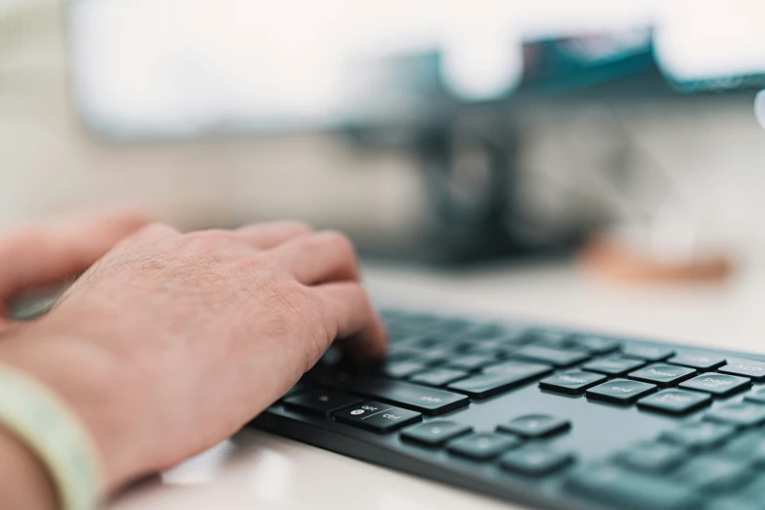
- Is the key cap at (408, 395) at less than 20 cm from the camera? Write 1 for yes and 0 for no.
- 0
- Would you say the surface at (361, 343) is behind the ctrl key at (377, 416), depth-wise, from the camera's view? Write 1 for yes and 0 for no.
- 1
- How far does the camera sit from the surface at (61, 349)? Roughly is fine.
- Approx. 31 cm
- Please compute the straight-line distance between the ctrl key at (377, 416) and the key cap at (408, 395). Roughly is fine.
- Approx. 2 cm
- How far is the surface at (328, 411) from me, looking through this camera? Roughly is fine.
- Approx. 34 cm
